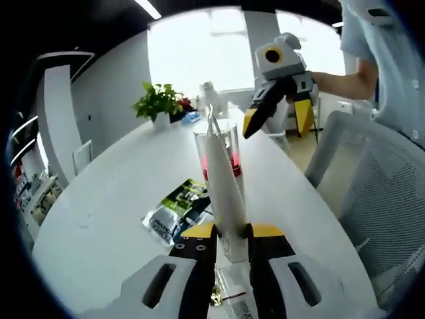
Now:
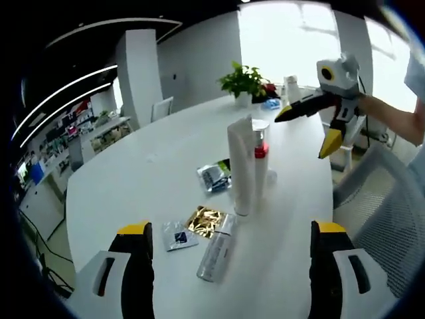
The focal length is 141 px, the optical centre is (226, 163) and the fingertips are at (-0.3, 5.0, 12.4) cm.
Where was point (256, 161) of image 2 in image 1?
[237, 180]
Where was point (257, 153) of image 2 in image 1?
[234, 171]
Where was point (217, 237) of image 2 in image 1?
[230, 306]
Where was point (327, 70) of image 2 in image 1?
[273, 51]
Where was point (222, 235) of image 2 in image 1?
[233, 300]
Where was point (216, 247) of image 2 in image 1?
[242, 315]
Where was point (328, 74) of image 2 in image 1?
[275, 56]
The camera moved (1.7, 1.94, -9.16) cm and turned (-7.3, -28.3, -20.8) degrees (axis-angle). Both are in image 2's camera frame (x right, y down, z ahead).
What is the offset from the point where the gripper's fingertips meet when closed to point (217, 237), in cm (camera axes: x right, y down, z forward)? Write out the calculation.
Same point in image 1: (230, 306)
Lens distortion: too large to triangulate
Depth ≈ 19.4 cm
Right of the camera ≈ -1.3 cm
Down from the camera ≈ 11.4 cm
Offset = (right, down, depth) - fingertips = (-1.3, 11.4, 19.4) - (-0.3, 5.0, 12.4) = (-1.0, 6.4, 7.0) cm
Would closing now pinch that exact spot? no
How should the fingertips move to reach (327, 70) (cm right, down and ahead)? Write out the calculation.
Same point in image 1: (273, 51)
Lens distortion: too large to triangulate
Depth ≈ 14.5 cm
Right of the camera ≈ 16.4 cm
Down from the camera ≈ -15.2 cm
Offset = (right, down, depth) - fingertips = (16.4, -15.2, 14.5) - (-0.3, 5.0, 12.4) = (16.7, -20.2, 2.1) cm
Would closing now pinch that exact spot? no
